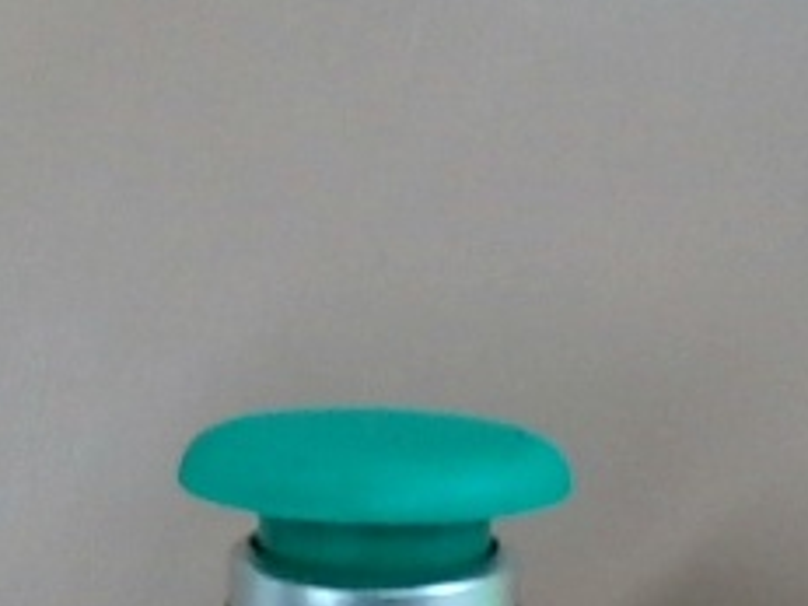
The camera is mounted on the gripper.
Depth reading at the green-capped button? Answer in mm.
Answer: 129
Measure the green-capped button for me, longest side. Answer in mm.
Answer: 37
